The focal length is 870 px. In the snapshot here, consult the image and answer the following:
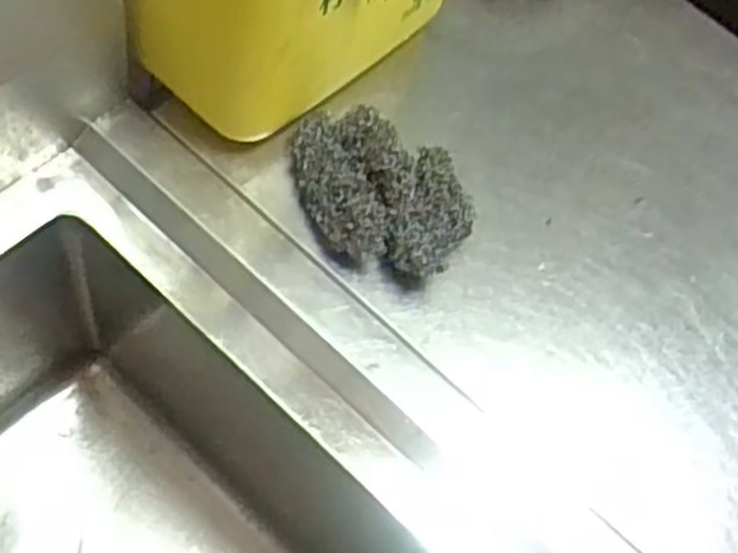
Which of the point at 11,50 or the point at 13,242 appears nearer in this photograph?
the point at 11,50

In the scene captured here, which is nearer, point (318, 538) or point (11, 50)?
point (11, 50)

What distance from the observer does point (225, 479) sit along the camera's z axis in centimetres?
83.8

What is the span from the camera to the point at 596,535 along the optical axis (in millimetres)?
605

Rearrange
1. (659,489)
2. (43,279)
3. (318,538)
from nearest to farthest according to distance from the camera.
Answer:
(659,489)
(43,279)
(318,538)

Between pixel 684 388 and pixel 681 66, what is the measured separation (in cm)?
32.5

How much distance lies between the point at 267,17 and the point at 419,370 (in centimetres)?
26.5

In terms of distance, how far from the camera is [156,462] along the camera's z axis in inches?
33.21

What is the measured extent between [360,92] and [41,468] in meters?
0.461

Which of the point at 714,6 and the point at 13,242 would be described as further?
the point at 714,6

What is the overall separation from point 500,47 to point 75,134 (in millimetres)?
380

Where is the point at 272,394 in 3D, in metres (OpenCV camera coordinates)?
(-0.068, 0.083, 0.613)

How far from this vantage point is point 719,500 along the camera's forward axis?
62.2 cm

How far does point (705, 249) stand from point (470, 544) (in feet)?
1.041

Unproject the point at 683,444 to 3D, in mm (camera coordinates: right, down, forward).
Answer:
(225, 121, 637)

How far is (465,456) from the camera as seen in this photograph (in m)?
0.612

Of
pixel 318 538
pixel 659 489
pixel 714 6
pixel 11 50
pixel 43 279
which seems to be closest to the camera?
pixel 11 50

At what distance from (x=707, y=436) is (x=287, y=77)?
40.3cm

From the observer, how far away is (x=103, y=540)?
79.9 centimetres

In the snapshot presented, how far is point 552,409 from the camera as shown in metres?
0.629

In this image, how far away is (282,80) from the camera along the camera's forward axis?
62.7 cm

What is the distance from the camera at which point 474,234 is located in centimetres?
68.5

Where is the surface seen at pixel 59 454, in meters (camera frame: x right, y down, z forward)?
(-0.297, 0.171, 0.822)
